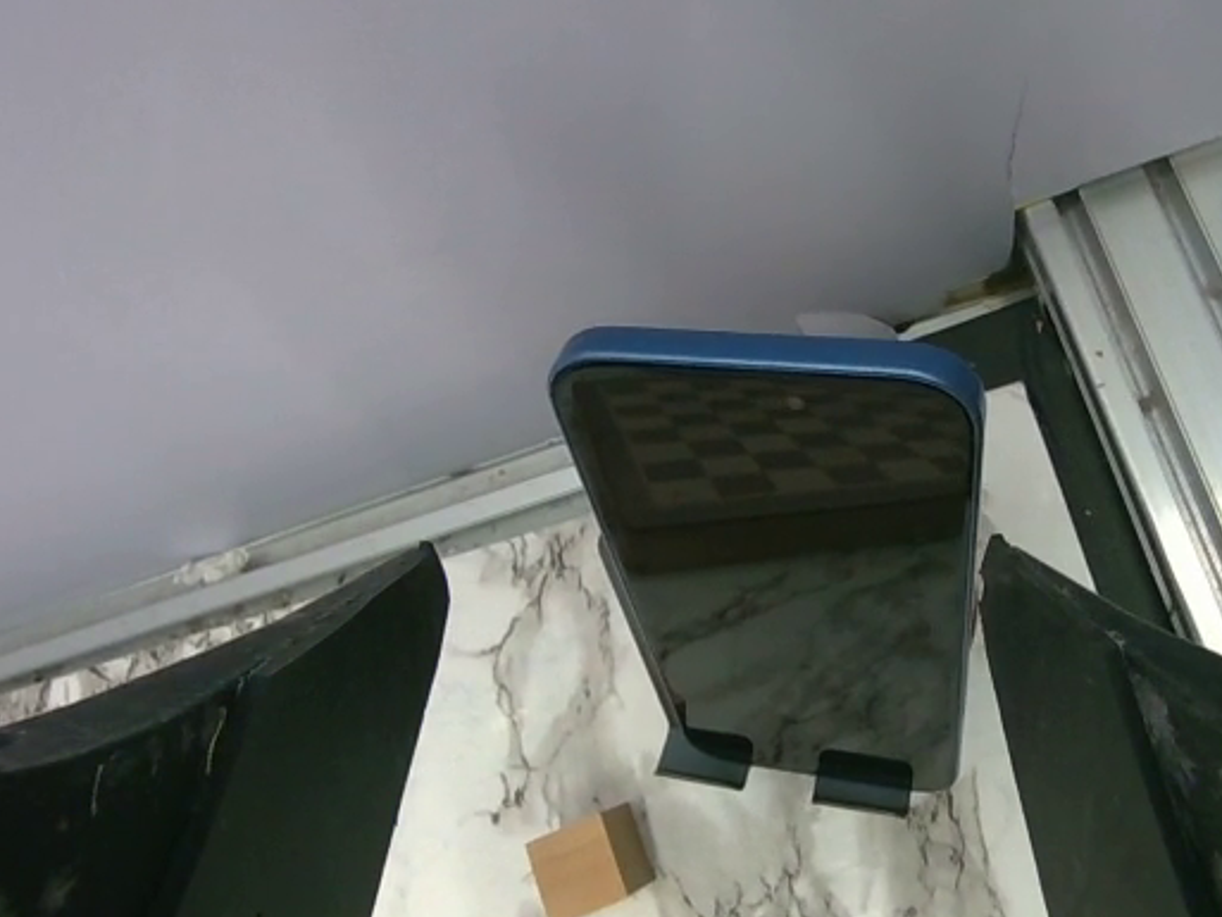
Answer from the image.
Suppose a haze effect is added that grows stronger toward the top of the picture; which of the small wooden block near (589, 868) or the phone near (789, 472) looks hazier?
=> the phone
Sweeping across the image from its right edge, which of the small wooden block near (589, 868) or the phone near (789, 472) would the gripper draw level with first?
=> the phone
If the phone near (789, 472) and the small wooden block near (589, 868) were accidentally swapped, on which side of the small wooden block near (589, 868) would the phone near (789, 472) then be, right or left?
=> left
If the camera may only move in a straight line, which of the small wooden block near (589, 868) or the phone near (789, 472) is the longer trip to bump?
=> the small wooden block
Using a heat-style depth colormap where near is light and far is dark, would the small wooden block near (589, 868) or the phone near (789, 472) be the lighter patch? Answer the small wooden block near (589, 868) or the phone near (789, 472).
=> the phone
